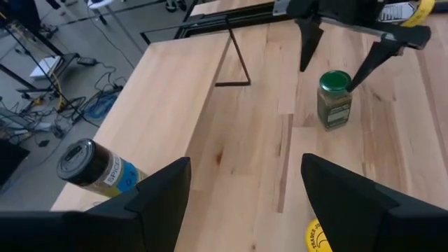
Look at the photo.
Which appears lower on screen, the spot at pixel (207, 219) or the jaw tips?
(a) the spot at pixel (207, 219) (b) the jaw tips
a
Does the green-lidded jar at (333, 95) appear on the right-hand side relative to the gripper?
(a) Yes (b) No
a
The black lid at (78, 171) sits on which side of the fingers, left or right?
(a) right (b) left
b
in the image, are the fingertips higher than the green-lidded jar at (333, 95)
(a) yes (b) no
b
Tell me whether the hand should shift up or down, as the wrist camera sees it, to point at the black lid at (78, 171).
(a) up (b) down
b
